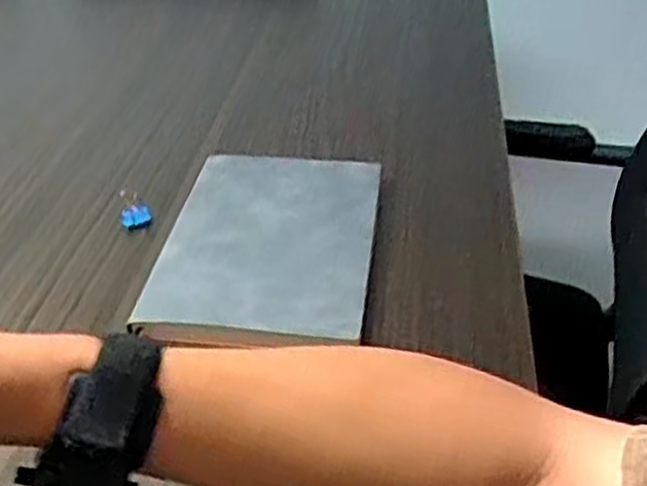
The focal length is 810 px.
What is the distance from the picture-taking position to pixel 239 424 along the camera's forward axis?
316mm

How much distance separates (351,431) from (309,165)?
345 millimetres

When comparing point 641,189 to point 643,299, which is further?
point 643,299

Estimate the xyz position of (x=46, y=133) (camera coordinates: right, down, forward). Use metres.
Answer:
(-0.593, -0.235, 1.733)

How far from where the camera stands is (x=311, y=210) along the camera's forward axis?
0.592 metres

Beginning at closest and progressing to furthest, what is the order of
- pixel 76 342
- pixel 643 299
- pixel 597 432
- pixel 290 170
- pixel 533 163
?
pixel 76 342 → pixel 597 432 → pixel 290 170 → pixel 533 163 → pixel 643 299

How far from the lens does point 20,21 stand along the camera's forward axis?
154.4 cm

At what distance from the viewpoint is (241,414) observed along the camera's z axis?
31.6cm

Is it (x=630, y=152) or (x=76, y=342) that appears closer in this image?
(x=76, y=342)

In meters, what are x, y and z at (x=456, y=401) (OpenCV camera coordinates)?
(0.055, 0.066, 0.338)

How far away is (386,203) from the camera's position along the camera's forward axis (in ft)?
2.069

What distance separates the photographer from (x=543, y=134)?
1006mm

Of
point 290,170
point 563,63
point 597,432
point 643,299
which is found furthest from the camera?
point 643,299

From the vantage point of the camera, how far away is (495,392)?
0.351m

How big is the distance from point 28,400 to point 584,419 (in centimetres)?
23.0

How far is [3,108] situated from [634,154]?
1289mm

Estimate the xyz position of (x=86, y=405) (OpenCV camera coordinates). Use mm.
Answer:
(-85, 58, 289)

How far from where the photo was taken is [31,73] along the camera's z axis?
164.5 centimetres

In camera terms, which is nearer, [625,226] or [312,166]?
[312,166]

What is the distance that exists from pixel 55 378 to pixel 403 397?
0.450 feet

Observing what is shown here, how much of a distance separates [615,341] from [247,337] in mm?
863

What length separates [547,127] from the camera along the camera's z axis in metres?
0.994

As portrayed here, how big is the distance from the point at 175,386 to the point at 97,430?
38 mm
